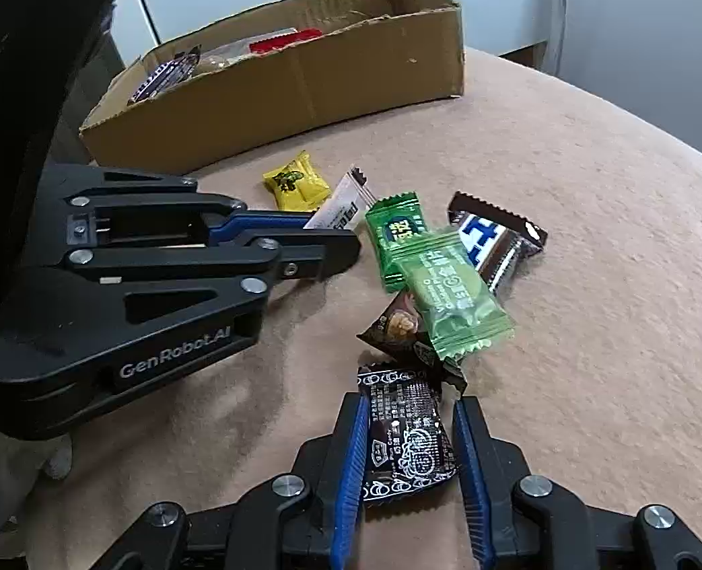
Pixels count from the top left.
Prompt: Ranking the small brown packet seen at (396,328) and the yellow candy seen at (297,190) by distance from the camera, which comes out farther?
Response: The yellow candy.

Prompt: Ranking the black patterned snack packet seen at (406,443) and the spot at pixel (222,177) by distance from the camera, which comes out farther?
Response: The spot at pixel (222,177).

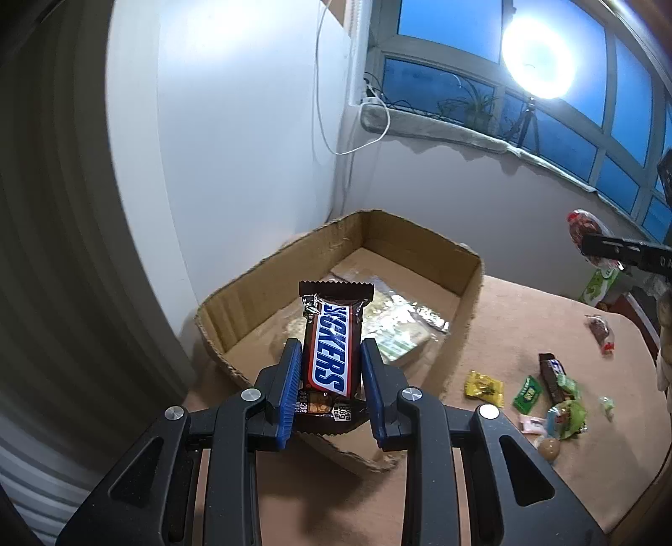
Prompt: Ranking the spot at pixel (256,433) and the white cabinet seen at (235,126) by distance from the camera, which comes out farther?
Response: The white cabinet seen at (235,126).

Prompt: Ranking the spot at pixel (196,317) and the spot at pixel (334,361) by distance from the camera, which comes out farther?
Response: The spot at pixel (196,317).

